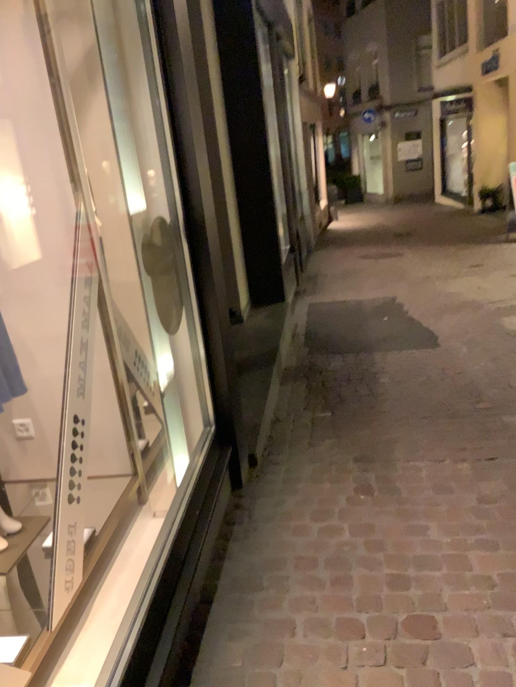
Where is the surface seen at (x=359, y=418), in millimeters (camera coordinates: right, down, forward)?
(558, 414, 3468)

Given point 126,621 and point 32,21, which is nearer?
point 126,621

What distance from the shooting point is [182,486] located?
84.7 inches

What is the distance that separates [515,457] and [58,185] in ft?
7.48

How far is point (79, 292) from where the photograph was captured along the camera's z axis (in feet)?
8.34

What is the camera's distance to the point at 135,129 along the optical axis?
232 cm

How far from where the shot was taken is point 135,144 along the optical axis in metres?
2.34

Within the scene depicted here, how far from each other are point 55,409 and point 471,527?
1.73 metres

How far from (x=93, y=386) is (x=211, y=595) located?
0.99m

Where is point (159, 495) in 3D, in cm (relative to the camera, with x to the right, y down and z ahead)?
(-44, 67, 281)

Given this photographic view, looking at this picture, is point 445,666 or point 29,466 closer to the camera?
point 445,666

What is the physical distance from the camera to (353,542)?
230 cm

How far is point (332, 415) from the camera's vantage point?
11.6 ft

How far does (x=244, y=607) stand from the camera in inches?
79.5

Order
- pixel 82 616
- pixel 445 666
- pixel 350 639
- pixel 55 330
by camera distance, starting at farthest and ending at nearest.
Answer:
pixel 55 330
pixel 82 616
pixel 350 639
pixel 445 666

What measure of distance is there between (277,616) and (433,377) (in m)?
2.40

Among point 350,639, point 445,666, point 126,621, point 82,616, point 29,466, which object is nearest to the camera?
point 126,621

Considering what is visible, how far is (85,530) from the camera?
207 centimetres

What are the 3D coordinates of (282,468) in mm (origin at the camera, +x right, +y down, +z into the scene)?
(115, 583, 2940)

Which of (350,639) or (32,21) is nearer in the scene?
(350,639)

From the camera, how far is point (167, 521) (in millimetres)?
2039

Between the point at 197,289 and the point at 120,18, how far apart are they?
103cm

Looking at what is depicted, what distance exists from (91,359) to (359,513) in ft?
4.10
